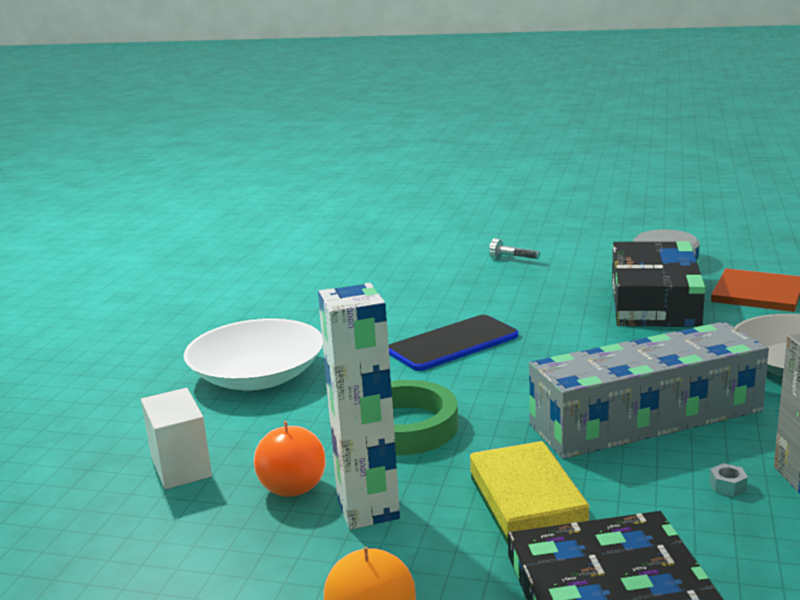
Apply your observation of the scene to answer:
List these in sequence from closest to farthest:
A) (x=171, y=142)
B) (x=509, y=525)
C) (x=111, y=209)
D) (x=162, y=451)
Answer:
(x=509, y=525)
(x=162, y=451)
(x=111, y=209)
(x=171, y=142)

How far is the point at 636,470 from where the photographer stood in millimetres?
832

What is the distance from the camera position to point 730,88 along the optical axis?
2.370 metres

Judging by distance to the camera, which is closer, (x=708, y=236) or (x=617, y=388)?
(x=617, y=388)

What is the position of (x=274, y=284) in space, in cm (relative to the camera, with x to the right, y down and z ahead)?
(-16.8, -2.1, 129.7)

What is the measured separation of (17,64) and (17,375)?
281.6 centimetres

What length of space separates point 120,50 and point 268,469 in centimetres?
330.9

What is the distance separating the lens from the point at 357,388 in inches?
28.82

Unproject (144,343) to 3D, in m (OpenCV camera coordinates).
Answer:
(-0.300, 0.051, 1.141)

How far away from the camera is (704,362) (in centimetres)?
86.8

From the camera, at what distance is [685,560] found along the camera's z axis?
2.243 feet

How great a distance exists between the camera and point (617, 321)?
3.633ft

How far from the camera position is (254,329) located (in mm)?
1096

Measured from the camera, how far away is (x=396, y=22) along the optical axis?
3.696 m

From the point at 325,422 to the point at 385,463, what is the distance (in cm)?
18.9

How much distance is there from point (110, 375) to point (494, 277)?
1.646ft

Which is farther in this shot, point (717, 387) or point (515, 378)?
point (515, 378)
